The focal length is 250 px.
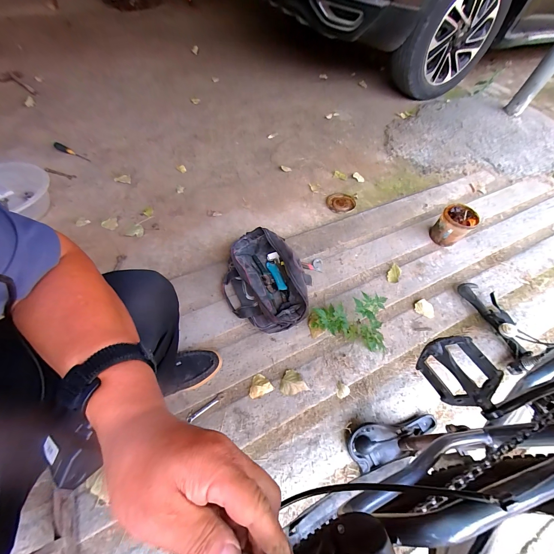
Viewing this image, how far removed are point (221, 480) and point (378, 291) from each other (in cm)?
85.2

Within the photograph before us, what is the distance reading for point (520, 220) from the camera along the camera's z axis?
3.622ft

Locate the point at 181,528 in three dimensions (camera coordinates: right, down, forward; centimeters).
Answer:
(-6.0, 15.9, 16.0)

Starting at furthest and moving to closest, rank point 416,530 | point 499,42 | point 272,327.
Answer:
point 499,42
point 272,327
point 416,530

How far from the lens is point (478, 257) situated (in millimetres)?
998

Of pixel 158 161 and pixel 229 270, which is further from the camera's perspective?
pixel 158 161

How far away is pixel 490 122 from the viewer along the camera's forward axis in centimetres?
129.3

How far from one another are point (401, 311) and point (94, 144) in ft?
5.456

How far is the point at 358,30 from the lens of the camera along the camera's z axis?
117.9 centimetres

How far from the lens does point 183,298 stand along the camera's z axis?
0.857 metres

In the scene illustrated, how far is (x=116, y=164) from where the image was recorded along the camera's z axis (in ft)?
4.098

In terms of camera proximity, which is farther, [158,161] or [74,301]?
[158,161]

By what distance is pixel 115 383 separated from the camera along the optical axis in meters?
0.213

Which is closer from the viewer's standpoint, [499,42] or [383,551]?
[383,551]

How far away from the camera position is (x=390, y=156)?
1.318 metres

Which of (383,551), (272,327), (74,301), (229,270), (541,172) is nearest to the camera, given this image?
(383,551)

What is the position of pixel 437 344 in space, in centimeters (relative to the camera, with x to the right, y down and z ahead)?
(21.8, 9.2, 34.4)

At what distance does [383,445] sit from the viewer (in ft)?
2.070

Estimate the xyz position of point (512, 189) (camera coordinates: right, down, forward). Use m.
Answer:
(1.126, -0.420, 1.214)

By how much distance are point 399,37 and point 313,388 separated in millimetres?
1619

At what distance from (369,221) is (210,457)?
3.511 feet

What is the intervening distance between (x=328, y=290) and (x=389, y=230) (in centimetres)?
41.1

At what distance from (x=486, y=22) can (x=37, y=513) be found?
2.485 metres
